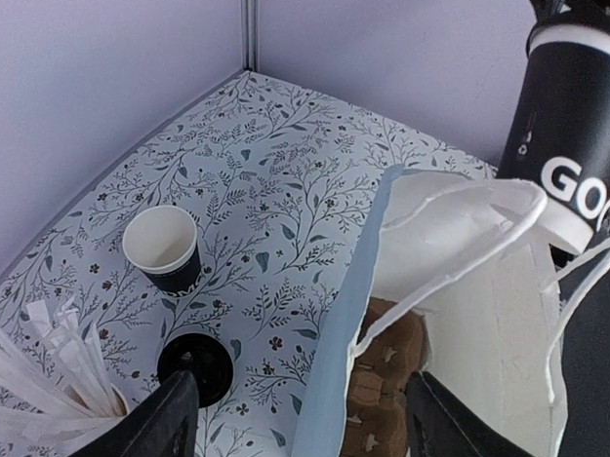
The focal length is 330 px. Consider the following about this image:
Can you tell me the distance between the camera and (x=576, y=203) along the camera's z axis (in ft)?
0.378

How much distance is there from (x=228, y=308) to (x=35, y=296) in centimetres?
31.4

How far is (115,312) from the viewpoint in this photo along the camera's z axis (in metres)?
0.394

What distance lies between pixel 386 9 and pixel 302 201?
1.463 feet

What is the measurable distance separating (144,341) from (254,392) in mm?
154

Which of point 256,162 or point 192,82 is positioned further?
point 192,82

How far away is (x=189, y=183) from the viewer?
53.9 cm

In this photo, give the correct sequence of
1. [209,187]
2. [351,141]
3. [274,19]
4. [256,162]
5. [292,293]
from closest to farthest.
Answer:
[292,293] → [209,187] → [256,162] → [351,141] → [274,19]

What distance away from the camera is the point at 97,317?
1.266ft

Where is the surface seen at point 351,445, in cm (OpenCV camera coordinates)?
(5.4, 25.0, 32.5)

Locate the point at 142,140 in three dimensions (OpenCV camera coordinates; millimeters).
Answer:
(-325, -175, 597)

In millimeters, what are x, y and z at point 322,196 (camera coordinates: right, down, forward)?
(29, -53, 545)

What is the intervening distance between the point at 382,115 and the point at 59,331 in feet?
2.320

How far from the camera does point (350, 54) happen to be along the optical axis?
26.99 inches

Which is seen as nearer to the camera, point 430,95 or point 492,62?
point 492,62

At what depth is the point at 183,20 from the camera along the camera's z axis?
1.807 ft

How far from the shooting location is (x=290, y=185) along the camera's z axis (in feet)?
1.817

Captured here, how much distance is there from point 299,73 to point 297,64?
0.025 m

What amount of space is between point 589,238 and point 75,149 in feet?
2.155

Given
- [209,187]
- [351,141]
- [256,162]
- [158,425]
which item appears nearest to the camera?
[158,425]

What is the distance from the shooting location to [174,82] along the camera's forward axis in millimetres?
620

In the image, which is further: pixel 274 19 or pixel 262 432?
pixel 274 19

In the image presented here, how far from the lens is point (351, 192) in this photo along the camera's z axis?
0.555 meters
